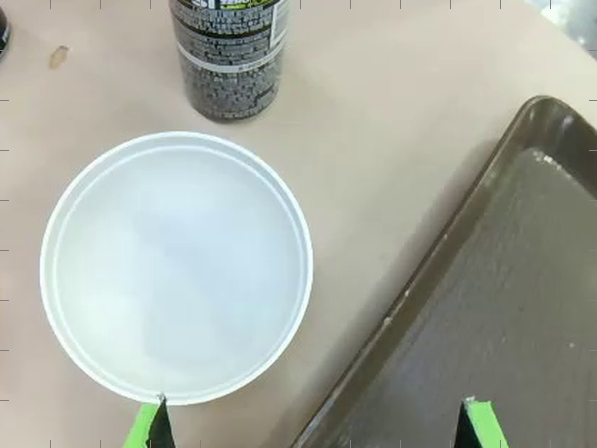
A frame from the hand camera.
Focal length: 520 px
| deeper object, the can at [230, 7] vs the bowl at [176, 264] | The bowl |
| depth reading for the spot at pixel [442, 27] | 304 mm |
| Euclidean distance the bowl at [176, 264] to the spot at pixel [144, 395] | 75 mm |
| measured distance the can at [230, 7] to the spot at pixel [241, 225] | 105 mm |
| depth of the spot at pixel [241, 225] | 244 mm |
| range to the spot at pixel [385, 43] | 295 mm |
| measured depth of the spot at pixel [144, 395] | 191 mm |
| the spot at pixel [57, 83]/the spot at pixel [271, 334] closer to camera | The spot at pixel [271, 334] |
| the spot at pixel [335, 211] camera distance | 265 mm |
